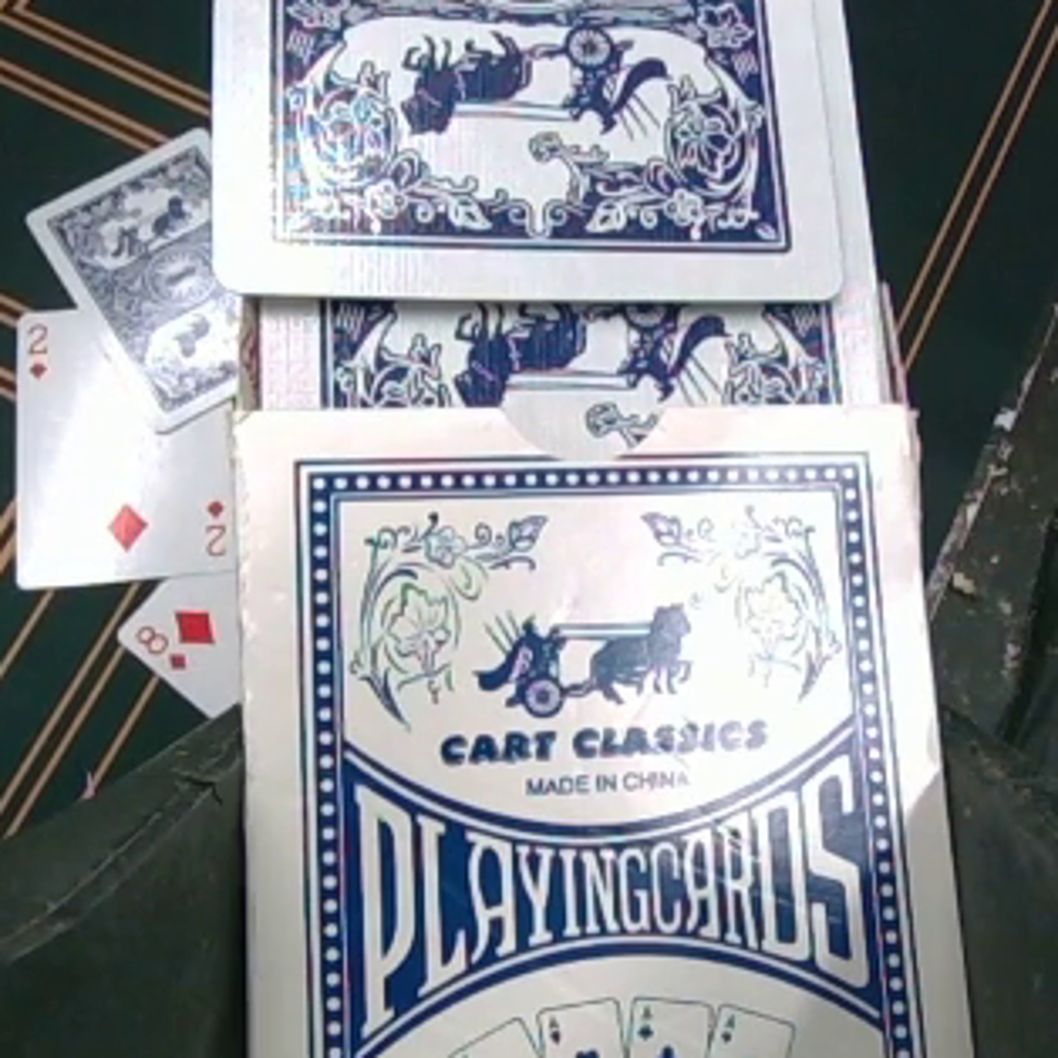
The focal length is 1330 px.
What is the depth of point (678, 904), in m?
0.116
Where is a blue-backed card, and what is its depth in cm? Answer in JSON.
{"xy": [513, 58], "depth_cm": 13.6}
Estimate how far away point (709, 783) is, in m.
0.119
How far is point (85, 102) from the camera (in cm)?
42.4
